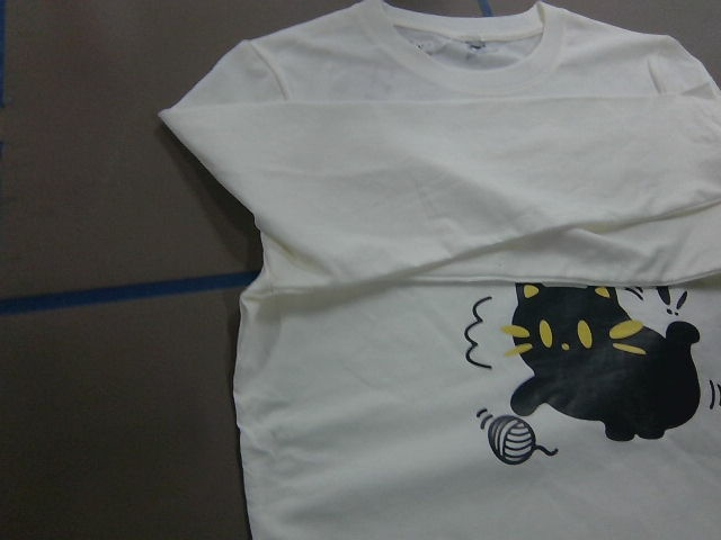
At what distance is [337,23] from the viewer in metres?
0.436

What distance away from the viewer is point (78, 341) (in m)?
0.298

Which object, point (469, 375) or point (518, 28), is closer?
point (469, 375)

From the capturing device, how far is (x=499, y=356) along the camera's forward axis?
35.1 centimetres

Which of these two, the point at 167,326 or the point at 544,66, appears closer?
the point at 167,326

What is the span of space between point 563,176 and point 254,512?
1.103 ft

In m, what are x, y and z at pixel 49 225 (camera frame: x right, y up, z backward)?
(-0.191, 0.029, -0.320)

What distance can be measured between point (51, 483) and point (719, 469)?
0.414 meters

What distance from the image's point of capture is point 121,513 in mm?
269

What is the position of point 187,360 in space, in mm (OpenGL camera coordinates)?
(-101, -51, -306)

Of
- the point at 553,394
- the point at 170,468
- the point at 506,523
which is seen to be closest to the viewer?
the point at 170,468

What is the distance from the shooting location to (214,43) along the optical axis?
1.320ft

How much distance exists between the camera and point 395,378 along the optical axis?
1.078ft

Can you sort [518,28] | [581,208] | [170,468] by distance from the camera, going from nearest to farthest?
1. [170,468]
2. [581,208]
3. [518,28]

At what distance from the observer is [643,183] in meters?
0.443

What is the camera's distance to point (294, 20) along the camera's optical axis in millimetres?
429

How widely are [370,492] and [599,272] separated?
9.24 inches

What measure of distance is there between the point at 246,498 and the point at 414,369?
124 millimetres

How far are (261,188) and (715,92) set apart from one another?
463 mm

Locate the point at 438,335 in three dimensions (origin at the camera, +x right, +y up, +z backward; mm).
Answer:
(51, -42, -347)

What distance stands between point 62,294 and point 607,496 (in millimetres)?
355

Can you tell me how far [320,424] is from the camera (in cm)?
30.7
